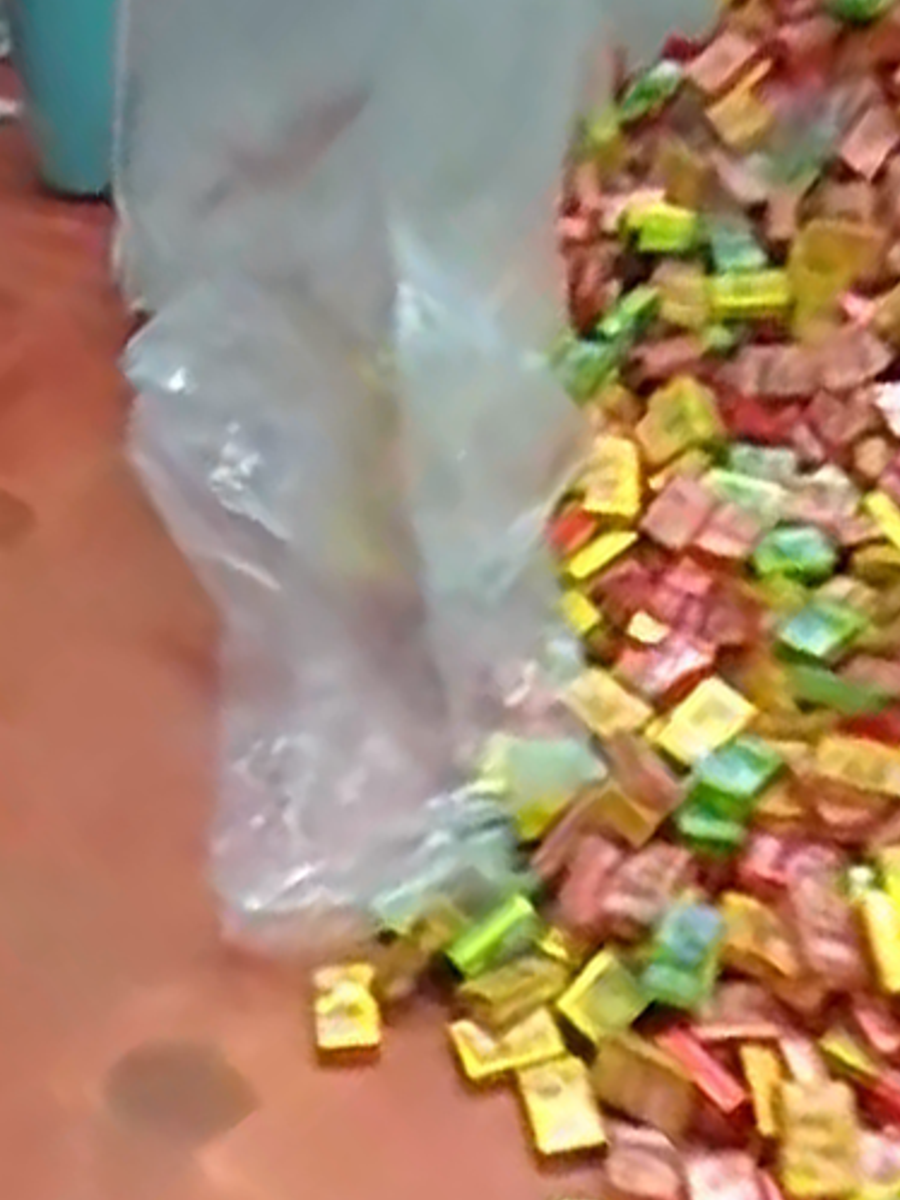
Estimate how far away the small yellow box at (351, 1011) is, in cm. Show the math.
Edge pixels: (347, 964), (347, 1060)
Actual span ≈ 2.5 cm
Apparent span = 1060 - 964 = 96 px
Focal length ≈ 1840 px
Distance from the camera = focal length * actual span / apparent span = 1840 * 2.5 / 96 = 47.9 cm
